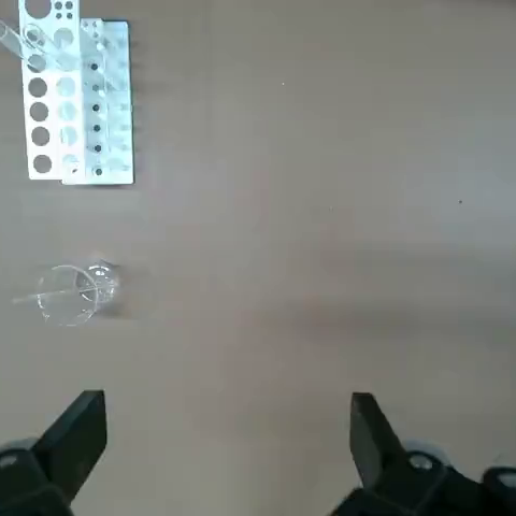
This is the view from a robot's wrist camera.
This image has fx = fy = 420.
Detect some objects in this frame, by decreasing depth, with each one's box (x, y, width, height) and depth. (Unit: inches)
1. clear plastic container: [13, 261, 106, 66], 24.3 in
2. clear test tube: [23, 24, 57, 47], 18.7 in

